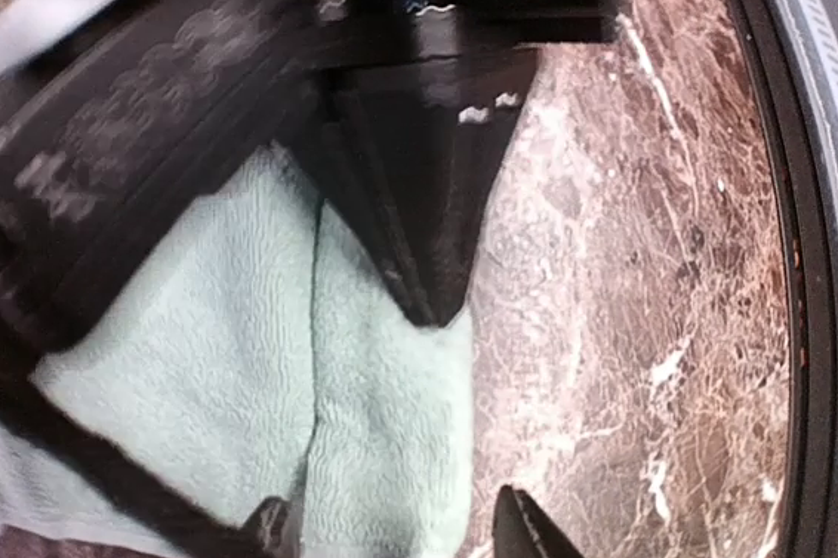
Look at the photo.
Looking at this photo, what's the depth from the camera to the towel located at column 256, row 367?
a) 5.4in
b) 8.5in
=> a
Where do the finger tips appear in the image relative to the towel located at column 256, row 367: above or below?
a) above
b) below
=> b
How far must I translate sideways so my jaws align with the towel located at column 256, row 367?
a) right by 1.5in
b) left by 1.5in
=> b
